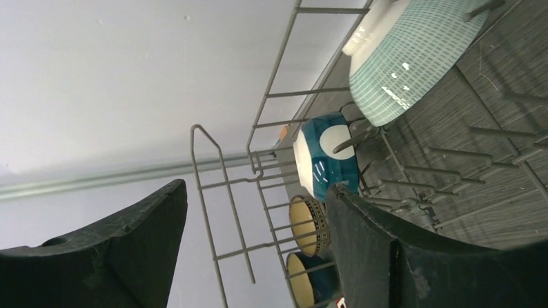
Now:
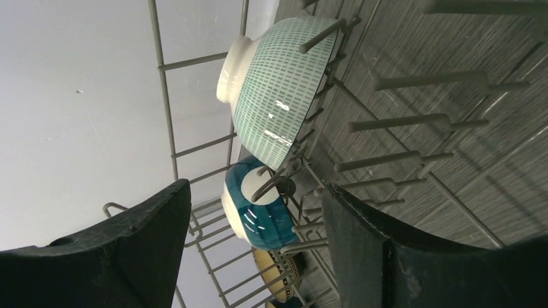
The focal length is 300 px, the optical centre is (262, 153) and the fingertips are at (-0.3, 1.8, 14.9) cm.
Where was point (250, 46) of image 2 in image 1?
[392, 8]
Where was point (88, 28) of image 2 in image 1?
out of view
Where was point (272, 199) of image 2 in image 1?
[348, 156]
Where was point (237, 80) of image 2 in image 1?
[370, 37]
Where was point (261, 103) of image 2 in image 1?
[399, 61]
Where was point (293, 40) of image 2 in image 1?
[446, 8]
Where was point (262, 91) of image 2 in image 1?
[404, 49]
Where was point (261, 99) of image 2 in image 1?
[400, 57]
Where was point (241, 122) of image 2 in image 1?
[368, 75]
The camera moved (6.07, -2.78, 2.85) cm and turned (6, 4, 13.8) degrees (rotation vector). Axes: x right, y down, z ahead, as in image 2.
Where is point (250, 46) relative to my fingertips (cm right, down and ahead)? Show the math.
Match in image 1: (392, 8)
Lens distortion: small
Without the rotation = (392, 8) rotated by (-6, -4, -13.8) degrees = (331, 25)
Parallax in x = 331 - 250 = 81 px
Pixels from centre = 331 - 262 = 69 px
Depth = (focal length * move right - pixels from centre * move ahead) / parallax = (300 * 6.07 - 69 * 2.85) / 81 = (1821 - 196.65) / 81 = 1624.35 / 81 = 20.1 cm
Right of the camera = (x - centre x) * depth / focal length = (250 - 262) * 20.1 / 300 = -0.8 cm
Down from the camera = (y - centre y) * depth / focal length = (46 - 153) * 20.1 / 300 = -7.2 cm
Offset = (right, down, depth) - fingertips = (-0.8, -7.2, 20.1) - (-0.3, 1.8, 14.9) = (-0.5, -9.0, 5.2) cm
Would the fingertips close on that exact spot? no
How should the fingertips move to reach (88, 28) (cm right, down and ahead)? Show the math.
Match in image 1: out of view, so can't triangulate
Depth by eye ~ 29.0 cm
Right of the camera ~ -17.0 cm
Down from the camera ~ -12.3 cm
Offset = (right, down, depth) - fingertips = (-17.0, -12.3, 29.0) - (-0.3, 1.8, 14.9) = (-16.7, -14.1, 14.1) cm
Would the fingertips close on that exact spot? no
